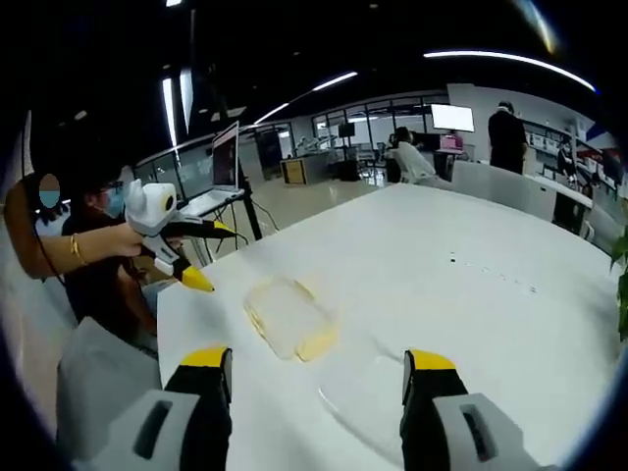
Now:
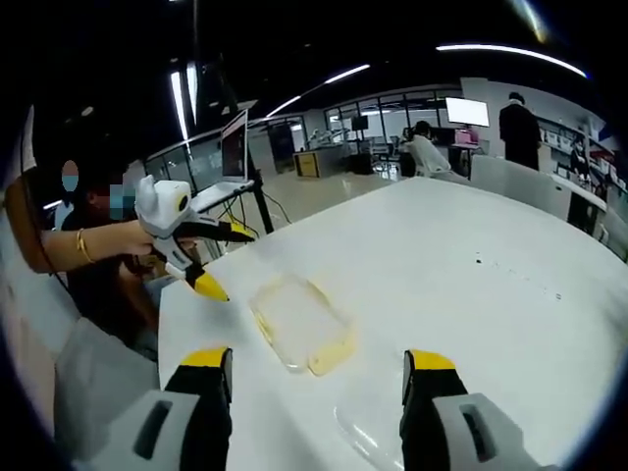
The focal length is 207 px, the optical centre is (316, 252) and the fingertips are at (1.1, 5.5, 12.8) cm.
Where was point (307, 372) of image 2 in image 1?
[295, 358]
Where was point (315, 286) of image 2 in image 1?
[302, 285]
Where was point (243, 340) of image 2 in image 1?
[237, 333]
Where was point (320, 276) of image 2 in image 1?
[307, 277]
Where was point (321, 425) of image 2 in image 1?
[309, 406]
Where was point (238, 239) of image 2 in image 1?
[222, 236]
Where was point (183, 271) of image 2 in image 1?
[171, 265]
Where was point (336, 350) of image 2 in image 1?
[322, 340]
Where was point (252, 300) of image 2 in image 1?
[244, 299]
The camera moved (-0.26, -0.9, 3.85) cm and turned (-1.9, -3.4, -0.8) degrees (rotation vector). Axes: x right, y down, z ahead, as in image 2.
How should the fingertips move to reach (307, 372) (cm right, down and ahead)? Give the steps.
Same point in image 1: (295, 358)
Lens distortion: too large to triangulate
Estimated depth ≈ 22.5 cm
Right of the camera ≈ -1.1 cm
Down from the camera ≈ 14.7 cm
From the fingertips = (right, down, depth) - fingertips = (-1.1, 14.7, 22.5) - (1.1, 5.5, 12.8) = (-2.2, 9.2, 9.7) cm
Between the fingers? no
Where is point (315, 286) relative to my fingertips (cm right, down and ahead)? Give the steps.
Same point in image 1: (302, 285)
Lens distortion: small
Without the rotation = (302, 285) rotated by (1.9, 3.4, 0.8) degrees = (314, 278)
Parallax in y = 278 - 286 = -8 px, too small to triangulate
Estimated depth ≈ 36.8 cm
Right of the camera ≈ -0.1 cm
Down from the camera ≈ 5.9 cm
From the fingertips = (right, down, depth) - fingertips = (-0.1, 5.9, 36.8) - (1.1, 5.5, 12.8) = (-1.2, 0.4, 24.0) cm
Between the fingers? no
